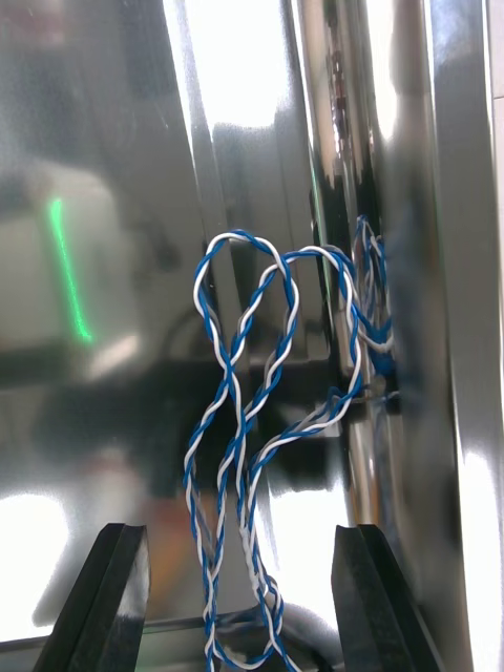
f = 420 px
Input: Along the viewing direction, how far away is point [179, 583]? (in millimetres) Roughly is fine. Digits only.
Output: 129
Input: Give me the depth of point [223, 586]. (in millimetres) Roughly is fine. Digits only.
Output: 129
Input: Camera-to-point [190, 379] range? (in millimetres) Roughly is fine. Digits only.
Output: 117
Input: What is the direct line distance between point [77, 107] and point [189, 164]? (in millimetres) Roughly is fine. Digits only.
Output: 31
